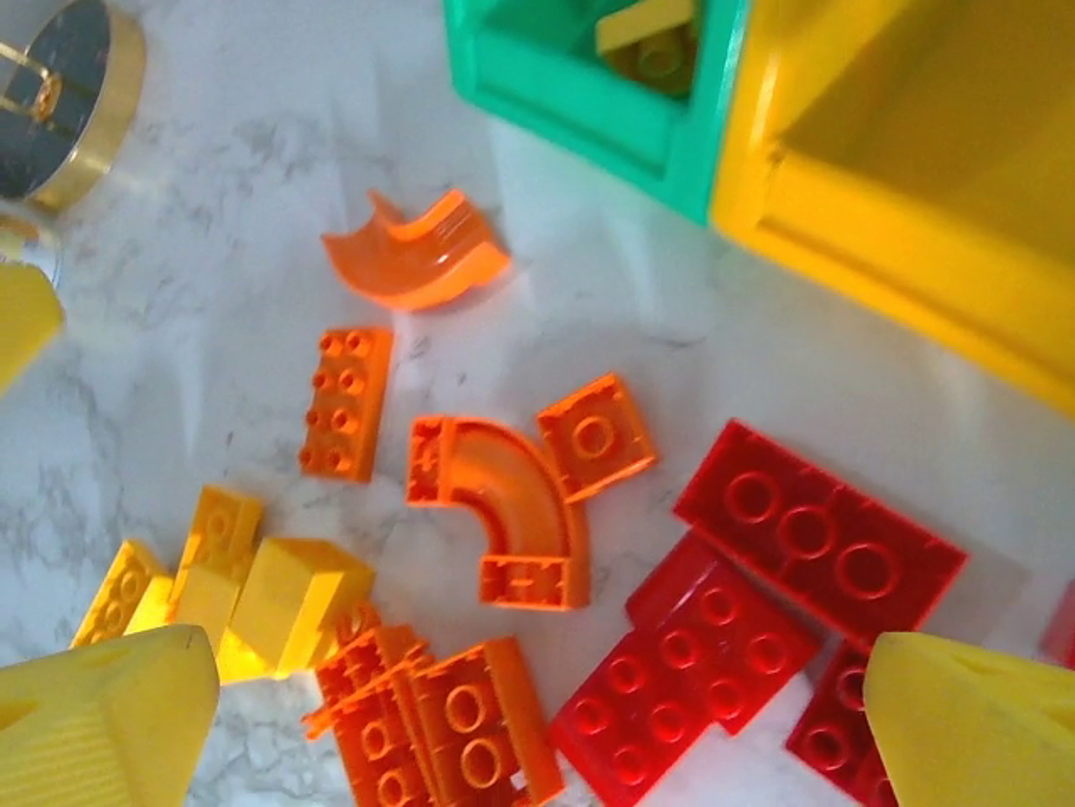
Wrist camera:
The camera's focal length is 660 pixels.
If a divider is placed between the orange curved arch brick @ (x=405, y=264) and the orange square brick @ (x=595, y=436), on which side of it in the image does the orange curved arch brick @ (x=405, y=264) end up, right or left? Left
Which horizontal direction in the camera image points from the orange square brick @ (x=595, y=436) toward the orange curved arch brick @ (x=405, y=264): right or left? Left
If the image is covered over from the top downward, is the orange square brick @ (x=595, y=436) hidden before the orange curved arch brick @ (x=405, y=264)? No
